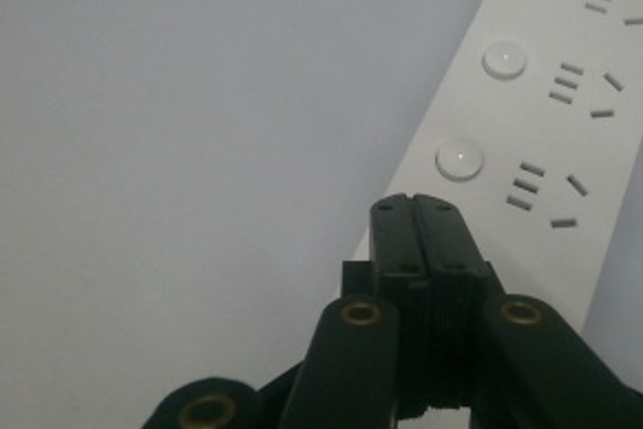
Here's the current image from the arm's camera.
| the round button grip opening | 15 millimetres |
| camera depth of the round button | 153 millimetres |
